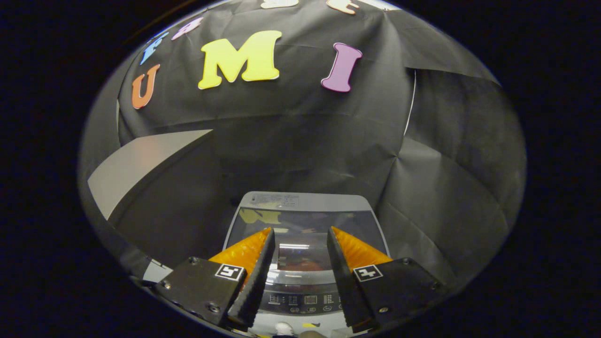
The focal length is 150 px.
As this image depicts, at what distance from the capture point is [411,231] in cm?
53.4

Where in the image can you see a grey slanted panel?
(141, 164)

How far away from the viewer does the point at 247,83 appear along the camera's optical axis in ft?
1.57

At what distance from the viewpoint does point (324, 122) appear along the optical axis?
26.22 inches

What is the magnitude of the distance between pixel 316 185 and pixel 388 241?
58.6 centimetres

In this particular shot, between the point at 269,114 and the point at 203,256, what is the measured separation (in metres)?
0.63

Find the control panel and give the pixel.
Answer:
(303,300)

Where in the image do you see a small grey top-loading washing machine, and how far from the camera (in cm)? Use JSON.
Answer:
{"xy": [300, 202], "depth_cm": 37.2}

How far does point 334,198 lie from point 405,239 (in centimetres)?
55.5

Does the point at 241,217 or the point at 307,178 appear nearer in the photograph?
the point at 241,217

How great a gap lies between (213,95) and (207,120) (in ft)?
0.47

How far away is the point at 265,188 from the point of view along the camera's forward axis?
89.4cm

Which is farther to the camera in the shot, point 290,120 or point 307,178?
point 307,178

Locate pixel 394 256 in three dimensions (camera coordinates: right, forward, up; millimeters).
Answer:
(500, 590, -546)

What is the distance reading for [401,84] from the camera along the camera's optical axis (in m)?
0.47

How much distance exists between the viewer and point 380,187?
2.422 ft

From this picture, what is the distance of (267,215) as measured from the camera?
343 mm

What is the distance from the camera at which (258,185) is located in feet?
2.84

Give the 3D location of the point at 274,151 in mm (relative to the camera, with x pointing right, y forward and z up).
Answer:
(-150, 735, 109)

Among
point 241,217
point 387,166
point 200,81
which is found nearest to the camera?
point 241,217
